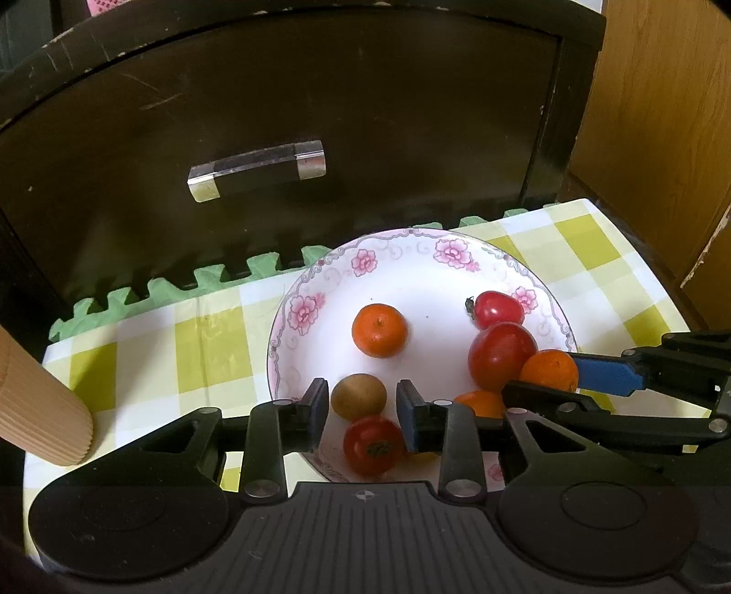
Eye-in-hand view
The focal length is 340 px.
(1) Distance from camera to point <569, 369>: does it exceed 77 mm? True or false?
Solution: True.
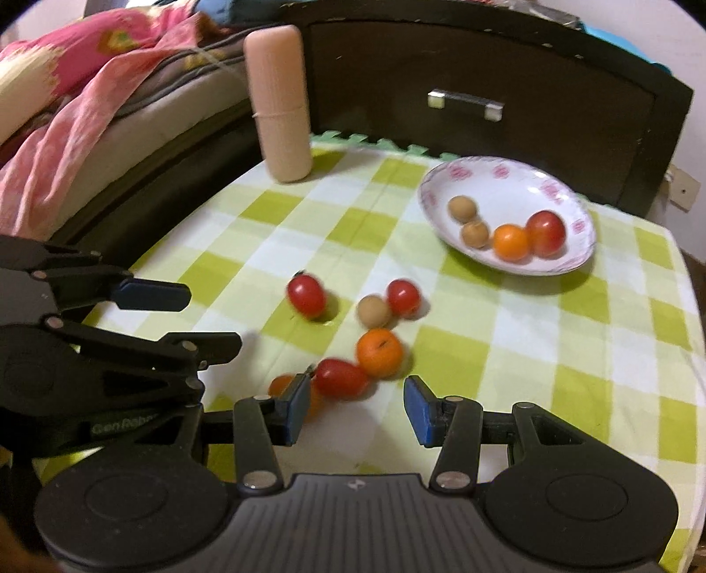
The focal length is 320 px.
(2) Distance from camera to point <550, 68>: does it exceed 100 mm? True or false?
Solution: True.
